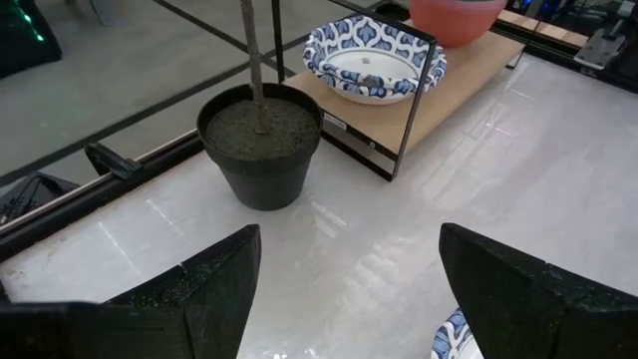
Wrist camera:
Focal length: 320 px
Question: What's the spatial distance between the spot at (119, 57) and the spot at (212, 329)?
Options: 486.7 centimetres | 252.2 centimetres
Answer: 252.2 centimetres

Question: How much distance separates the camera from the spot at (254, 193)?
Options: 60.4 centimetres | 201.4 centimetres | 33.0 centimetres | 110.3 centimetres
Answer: 33.0 centimetres

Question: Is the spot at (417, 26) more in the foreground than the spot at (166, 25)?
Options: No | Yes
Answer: Yes

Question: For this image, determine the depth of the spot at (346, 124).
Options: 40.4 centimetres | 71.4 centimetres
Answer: 40.4 centimetres

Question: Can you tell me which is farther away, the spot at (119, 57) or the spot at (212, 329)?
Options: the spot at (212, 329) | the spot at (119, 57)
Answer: the spot at (119, 57)

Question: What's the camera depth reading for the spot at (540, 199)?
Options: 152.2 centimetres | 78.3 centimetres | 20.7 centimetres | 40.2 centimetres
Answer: 40.2 centimetres

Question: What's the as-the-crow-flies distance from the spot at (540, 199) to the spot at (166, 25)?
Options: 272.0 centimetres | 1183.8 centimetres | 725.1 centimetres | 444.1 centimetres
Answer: 272.0 centimetres

